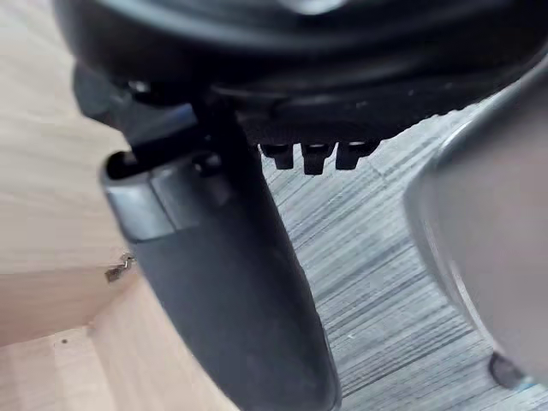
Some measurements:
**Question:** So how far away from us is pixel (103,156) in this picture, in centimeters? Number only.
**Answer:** 39.3

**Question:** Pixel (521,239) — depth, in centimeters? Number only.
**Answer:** 11.3

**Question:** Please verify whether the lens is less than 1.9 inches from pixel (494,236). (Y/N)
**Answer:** N

